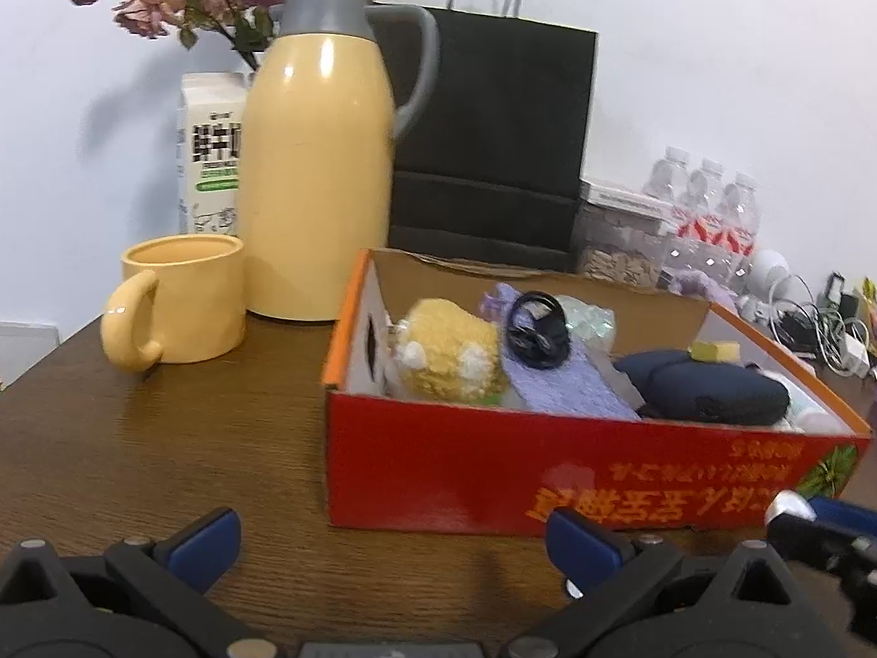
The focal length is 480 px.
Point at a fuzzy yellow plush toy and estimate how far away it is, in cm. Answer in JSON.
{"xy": [448, 356], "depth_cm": 24.4}
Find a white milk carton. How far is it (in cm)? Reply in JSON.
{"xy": [212, 98], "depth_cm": 39.9}
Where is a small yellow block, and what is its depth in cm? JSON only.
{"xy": [702, 351], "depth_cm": 24.7}
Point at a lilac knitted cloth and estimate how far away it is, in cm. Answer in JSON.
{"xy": [574, 389], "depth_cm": 22.6}
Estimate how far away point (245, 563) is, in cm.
18.4
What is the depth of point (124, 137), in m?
0.563
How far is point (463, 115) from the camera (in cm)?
45.2
